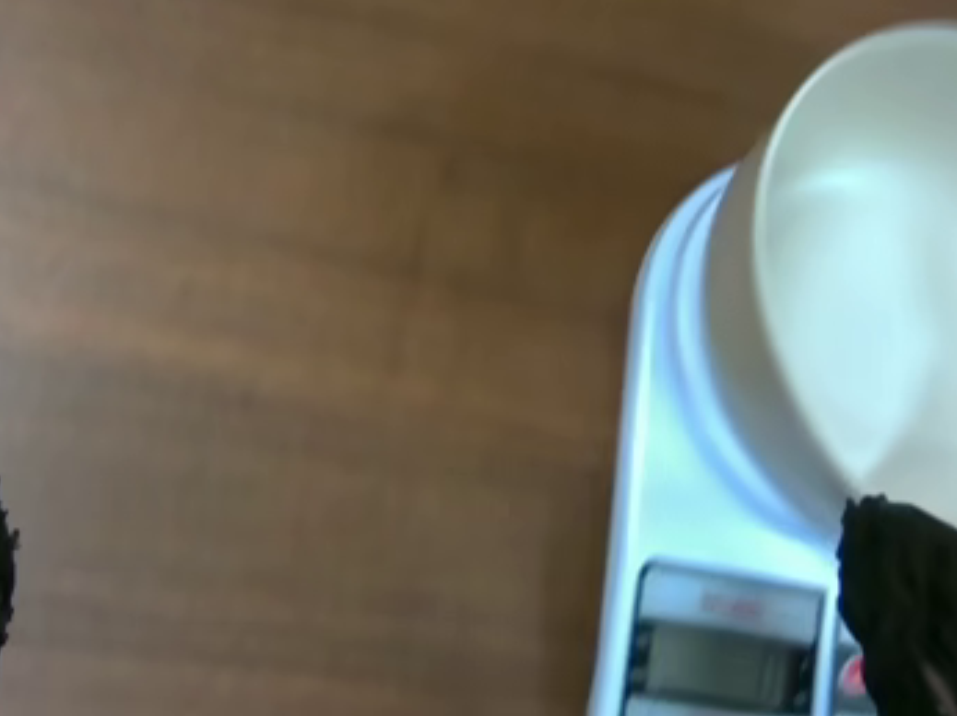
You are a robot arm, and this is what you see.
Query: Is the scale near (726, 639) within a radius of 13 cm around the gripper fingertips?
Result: no
